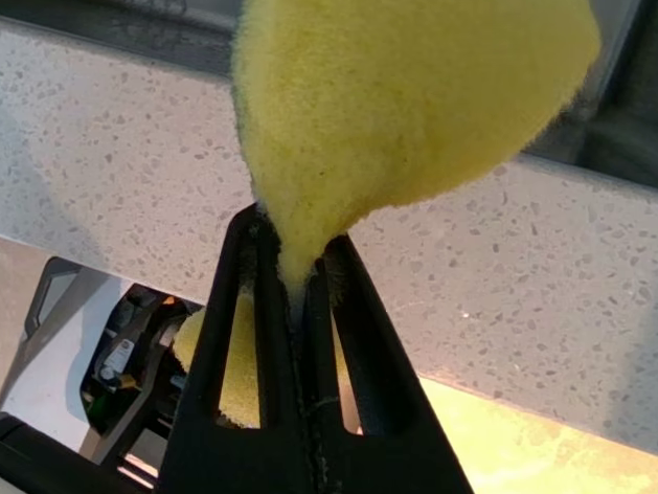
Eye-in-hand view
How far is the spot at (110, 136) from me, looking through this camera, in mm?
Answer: 290 mm
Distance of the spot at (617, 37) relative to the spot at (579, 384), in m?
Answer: 0.267 m
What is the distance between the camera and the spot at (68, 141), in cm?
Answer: 29.3 cm
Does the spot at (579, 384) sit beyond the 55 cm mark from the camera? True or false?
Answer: False
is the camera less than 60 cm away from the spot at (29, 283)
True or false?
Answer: False
